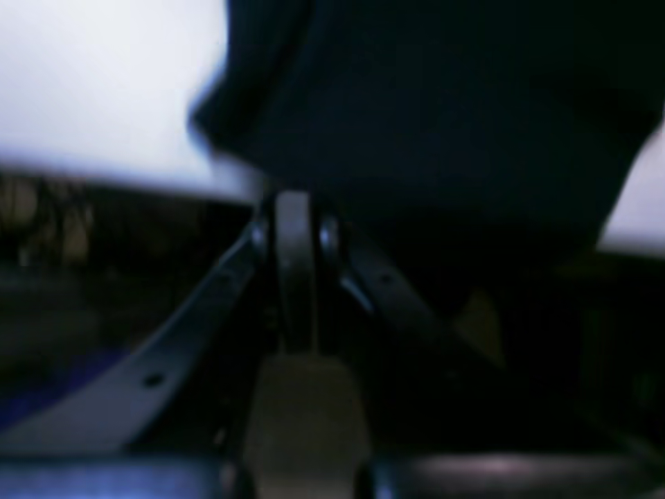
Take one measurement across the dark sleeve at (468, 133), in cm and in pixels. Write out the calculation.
Actual size ≈ 22.1 cm
Edges: (198, 133), (653, 133)
Size in the image = 653 − 198 = 455 px
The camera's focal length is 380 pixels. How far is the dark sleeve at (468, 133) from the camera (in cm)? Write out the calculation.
Distance from the camera = focal length × actual size / size in the image = 380 × 22.1 / 455 = 18.5 cm
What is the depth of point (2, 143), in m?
0.164
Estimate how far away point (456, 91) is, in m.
0.182
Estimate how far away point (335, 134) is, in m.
0.177
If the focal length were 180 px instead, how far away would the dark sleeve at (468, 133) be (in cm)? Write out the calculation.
Distance from the camera = focal length × actual size / size in the image = 180 × 22.1 / 455 = 8.7 cm
